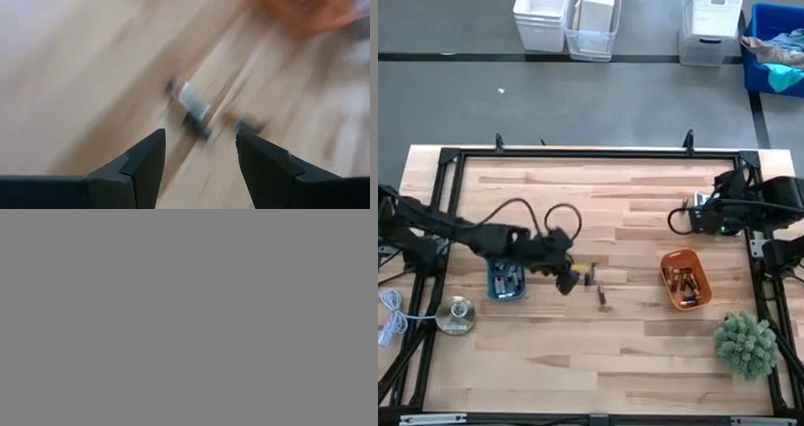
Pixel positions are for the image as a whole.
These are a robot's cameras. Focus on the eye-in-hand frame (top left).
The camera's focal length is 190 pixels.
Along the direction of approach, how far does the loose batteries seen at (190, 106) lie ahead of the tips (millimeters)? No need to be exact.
98mm
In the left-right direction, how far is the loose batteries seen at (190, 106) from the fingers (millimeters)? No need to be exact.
5mm to the left
